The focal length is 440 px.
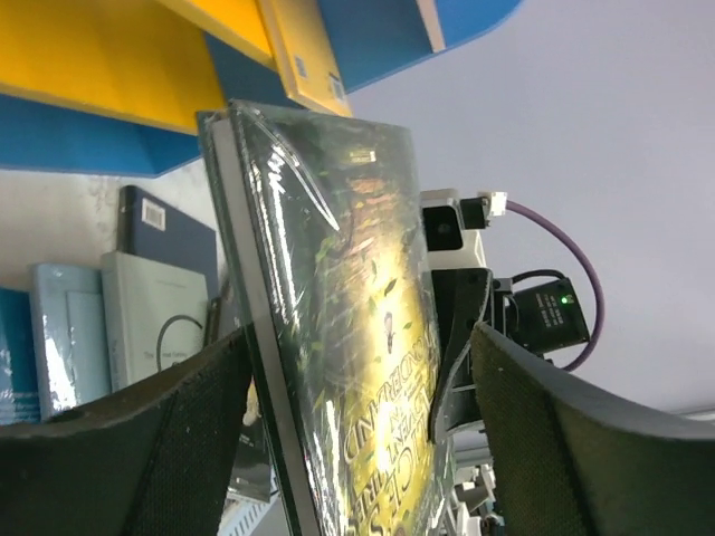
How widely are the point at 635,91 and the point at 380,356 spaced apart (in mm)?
801

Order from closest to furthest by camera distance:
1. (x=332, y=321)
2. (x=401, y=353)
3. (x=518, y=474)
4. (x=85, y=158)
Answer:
(x=518, y=474)
(x=332, y=321)
(x=401, y=353)
(x=85, y=158)

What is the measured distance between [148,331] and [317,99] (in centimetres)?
27.5

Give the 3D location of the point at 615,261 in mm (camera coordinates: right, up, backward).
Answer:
(455, 15, -787)

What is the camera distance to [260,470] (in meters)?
0.541

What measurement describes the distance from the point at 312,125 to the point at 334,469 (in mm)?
105

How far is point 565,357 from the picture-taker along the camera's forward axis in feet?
2.671

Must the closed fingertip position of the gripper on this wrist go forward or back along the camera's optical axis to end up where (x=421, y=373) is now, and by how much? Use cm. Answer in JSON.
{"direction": "forward", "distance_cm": 7.1}

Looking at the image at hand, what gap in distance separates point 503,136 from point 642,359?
48.5 centimetres

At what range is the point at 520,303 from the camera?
358mm

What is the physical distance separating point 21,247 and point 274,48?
292 mm

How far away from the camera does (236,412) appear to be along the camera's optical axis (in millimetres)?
117

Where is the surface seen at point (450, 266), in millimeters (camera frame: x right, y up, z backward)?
(65, 3, -326)

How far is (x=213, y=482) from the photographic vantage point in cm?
10.0

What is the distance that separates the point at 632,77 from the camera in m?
0.734

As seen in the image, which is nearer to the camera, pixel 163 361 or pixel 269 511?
pixel 163 361

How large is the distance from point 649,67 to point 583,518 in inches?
34.62

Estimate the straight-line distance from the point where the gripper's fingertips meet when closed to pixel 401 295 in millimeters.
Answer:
53

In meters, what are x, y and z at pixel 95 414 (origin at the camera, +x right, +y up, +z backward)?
(-0.044, -0.024, -0.070)

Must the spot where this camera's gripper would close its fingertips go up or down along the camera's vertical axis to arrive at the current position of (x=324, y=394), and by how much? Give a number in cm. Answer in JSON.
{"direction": "down", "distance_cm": 1.9}

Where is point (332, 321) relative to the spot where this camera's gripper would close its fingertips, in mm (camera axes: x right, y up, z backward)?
(-8, 2, 11)

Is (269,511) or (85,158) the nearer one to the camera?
(85,158)

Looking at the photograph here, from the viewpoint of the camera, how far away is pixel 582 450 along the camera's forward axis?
0.210 feet

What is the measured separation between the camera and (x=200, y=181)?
0.682 meters

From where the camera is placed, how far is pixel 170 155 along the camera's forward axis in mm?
562

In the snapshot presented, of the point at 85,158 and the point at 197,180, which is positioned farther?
the point at 197,180

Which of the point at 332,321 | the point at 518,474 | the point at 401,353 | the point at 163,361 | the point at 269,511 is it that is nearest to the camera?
the point at 518,474
